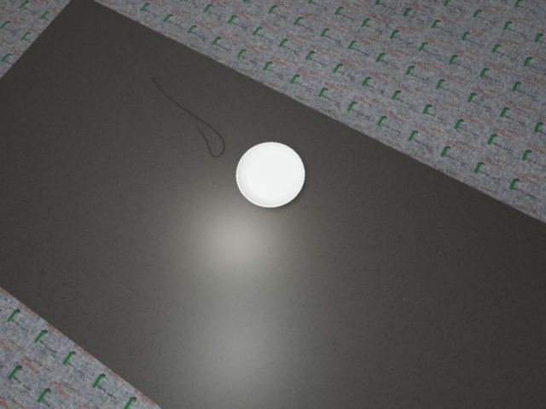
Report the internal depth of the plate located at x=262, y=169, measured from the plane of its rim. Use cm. 1.4 cm.
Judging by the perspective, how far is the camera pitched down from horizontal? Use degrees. 77°.
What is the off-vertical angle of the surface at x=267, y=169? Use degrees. 90°.
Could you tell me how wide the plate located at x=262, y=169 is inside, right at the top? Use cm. 14.2 cm.
